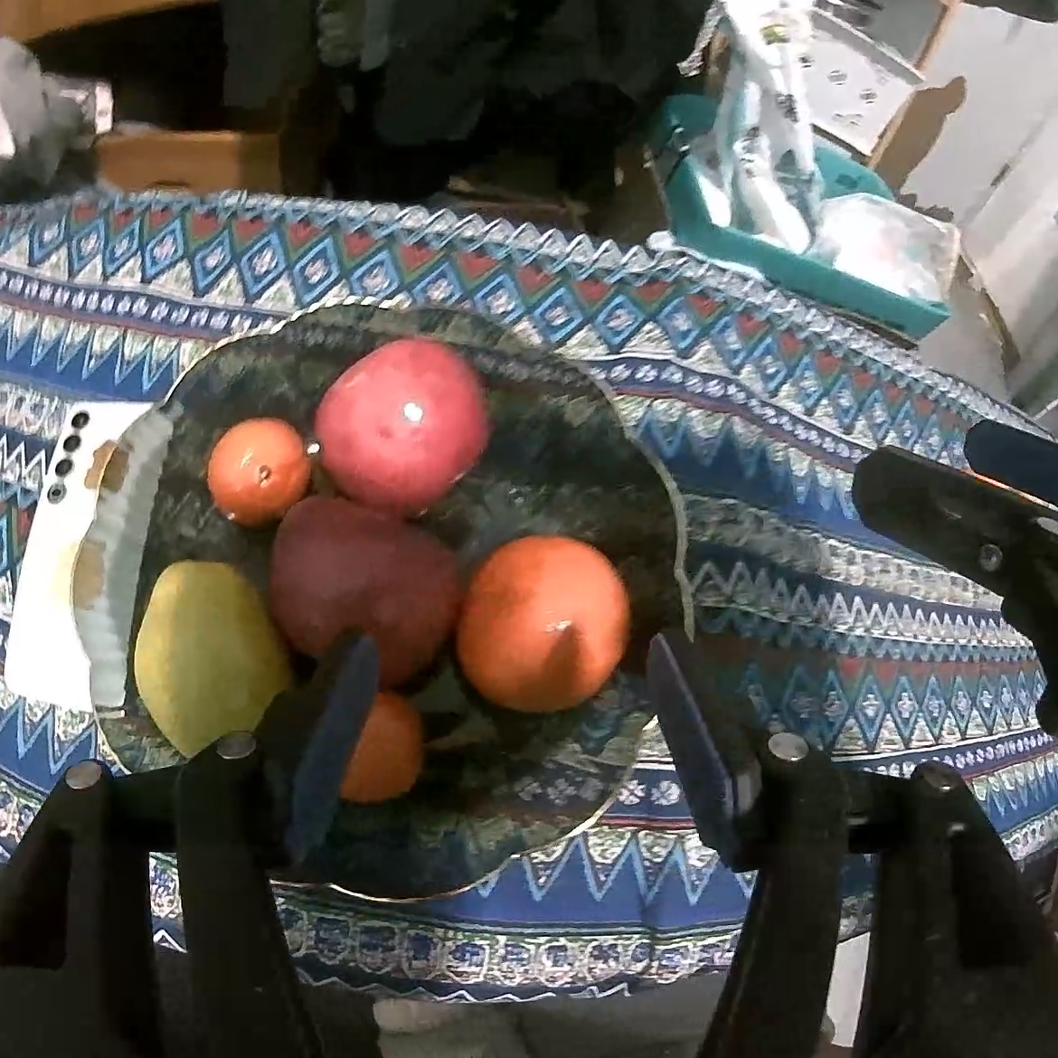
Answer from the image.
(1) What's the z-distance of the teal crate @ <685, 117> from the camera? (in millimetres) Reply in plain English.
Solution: The distance between the lens and the teal crate @ <685, 117> is 478 millimetres.
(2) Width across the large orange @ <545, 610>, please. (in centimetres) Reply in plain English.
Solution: In reality, the large orange @ <545, 610> is 6 centimetres wide.
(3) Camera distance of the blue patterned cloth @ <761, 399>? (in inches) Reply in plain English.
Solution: The blue patterned cloth @ <761, 399> is at a depth of 12 inches.
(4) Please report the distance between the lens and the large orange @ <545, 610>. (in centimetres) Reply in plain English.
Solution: In this image, the depth of the large orange @ <545, 610> is roughly 18 centimetres.
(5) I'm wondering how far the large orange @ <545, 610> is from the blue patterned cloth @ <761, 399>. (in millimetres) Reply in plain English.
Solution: The Euclidean distance from the blue patterned cloth @ <761, 399> to the large orange @ <545, 610> measures 207 millimetres.
